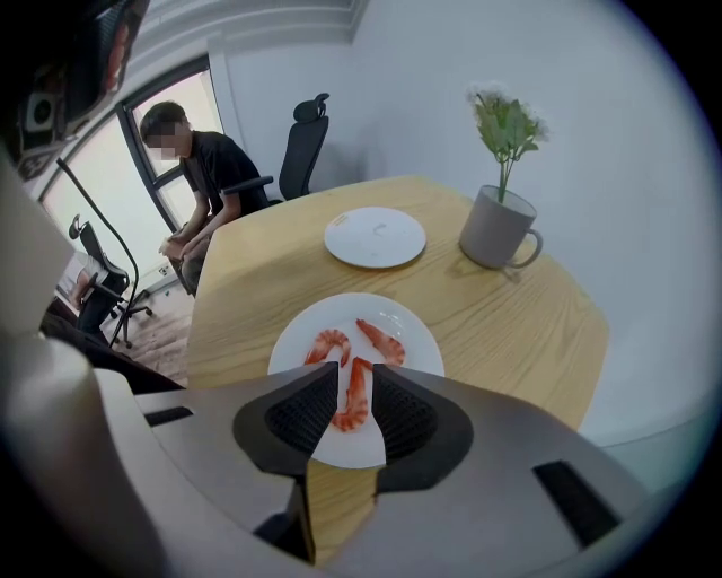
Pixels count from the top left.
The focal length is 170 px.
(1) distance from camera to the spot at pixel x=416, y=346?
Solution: 15.6 centimetres
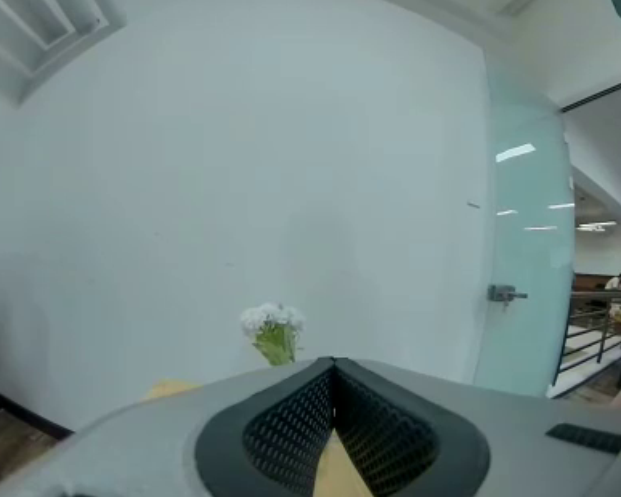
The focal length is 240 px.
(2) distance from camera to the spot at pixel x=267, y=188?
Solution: 87.5 centimetres
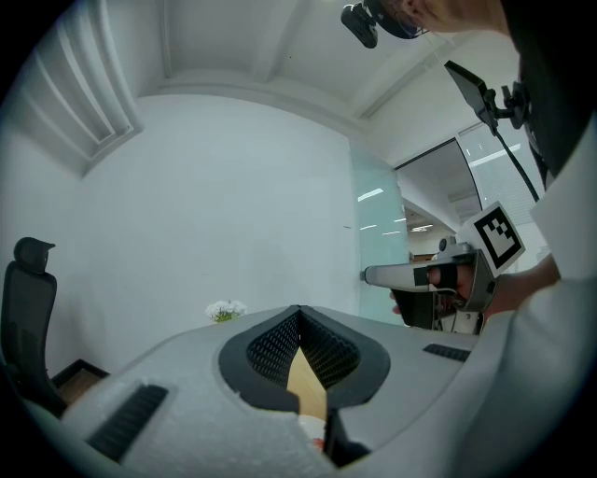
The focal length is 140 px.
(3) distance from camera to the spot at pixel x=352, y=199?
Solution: 125.1 centimetres
